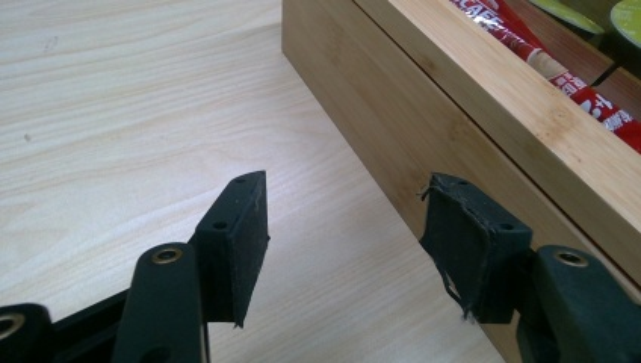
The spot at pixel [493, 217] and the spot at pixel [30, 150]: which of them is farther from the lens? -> spot at pixel [30, 150]
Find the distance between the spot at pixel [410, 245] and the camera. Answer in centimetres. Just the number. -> 16.4
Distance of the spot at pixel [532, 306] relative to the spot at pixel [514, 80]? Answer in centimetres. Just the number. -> 7.1
